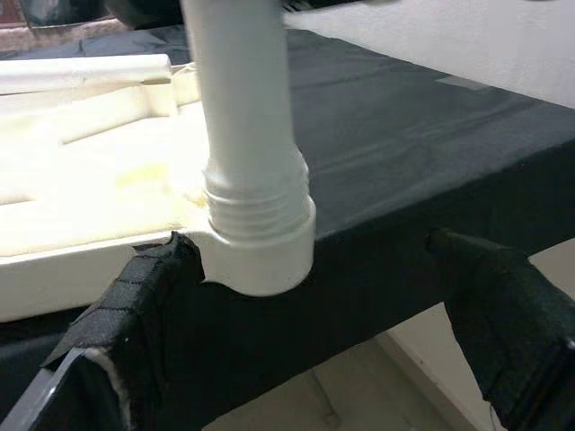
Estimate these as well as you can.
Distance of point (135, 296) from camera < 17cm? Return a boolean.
true

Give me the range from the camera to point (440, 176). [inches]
10.1in

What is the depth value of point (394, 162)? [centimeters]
27.6cm

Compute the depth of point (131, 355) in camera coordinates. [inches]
2.5in

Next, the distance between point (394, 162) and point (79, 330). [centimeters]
25.1cm

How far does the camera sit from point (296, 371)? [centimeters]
20.7cm

